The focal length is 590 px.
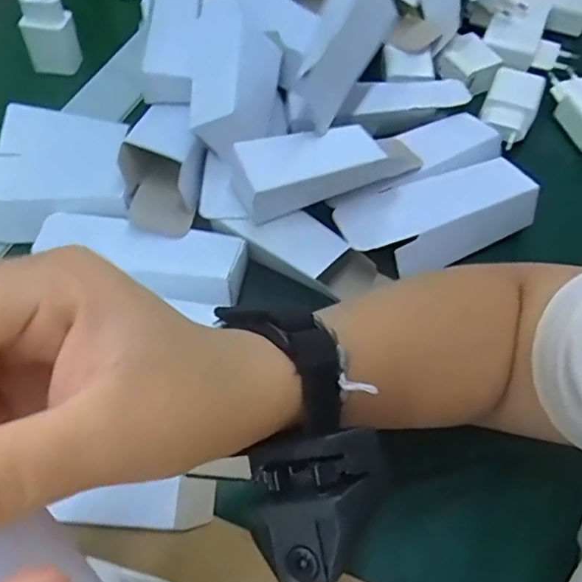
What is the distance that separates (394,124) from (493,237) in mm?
114

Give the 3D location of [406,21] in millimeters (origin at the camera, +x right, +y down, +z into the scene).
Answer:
(99, -233, 540)

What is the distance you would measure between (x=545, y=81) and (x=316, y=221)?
24.7 cm

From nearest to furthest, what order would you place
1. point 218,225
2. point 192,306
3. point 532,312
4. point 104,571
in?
1. point 104,571
2. point 532,312
3. point 192,306
4. point 218,225

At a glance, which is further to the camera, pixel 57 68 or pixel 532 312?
pixel 57 68

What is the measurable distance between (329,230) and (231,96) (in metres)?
0.106

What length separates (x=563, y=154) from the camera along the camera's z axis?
0.497 m

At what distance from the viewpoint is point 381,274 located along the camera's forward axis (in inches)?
16.17

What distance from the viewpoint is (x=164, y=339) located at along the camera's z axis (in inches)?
6.04

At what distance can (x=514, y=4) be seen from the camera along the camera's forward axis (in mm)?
548

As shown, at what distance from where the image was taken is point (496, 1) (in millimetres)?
540

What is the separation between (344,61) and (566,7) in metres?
0.253

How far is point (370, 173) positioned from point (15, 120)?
262 millimetres

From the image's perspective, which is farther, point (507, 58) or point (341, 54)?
point (507, 58)

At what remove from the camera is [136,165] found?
1.300ft

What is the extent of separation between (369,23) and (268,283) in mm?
214

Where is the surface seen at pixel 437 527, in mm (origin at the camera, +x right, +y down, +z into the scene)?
(77, 125, 310)

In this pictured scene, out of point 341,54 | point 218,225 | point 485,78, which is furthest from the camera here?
point 485,78

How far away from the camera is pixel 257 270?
40.4 centimetres

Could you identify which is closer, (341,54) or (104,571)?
(104,571)

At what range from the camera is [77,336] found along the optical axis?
14.5cm

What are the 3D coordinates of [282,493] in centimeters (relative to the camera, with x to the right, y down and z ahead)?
(-0.3, 6.7, 19.0)

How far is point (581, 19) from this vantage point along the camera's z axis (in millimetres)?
568
